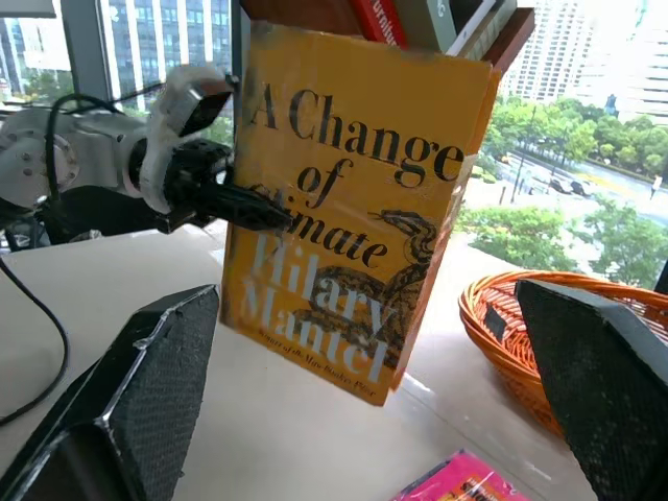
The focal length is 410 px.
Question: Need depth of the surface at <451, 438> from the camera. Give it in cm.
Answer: 34.0 cm

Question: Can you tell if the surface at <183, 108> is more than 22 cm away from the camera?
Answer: yes

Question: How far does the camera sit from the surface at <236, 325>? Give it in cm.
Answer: 32.5 cm

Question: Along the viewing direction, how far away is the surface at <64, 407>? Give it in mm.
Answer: 59 mm

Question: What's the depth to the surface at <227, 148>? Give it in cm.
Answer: 30.4 cm

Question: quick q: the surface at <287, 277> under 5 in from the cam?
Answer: no

